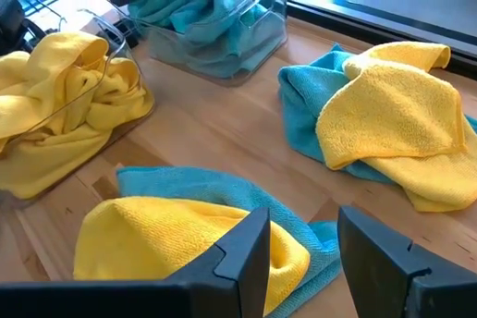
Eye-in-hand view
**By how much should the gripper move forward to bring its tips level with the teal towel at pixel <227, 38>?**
The teal towel at pixel <227, 38> is 35.8 cm ahead.

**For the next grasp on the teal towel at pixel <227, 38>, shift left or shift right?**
My answer: left.

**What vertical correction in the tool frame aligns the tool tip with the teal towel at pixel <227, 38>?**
The TCP, moving up or down in gripper coordinates to center on the teal towel at pixel <227, 38>, needs to go 7.7 cm up.

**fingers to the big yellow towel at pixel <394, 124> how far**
21.5 cm in a straight line.

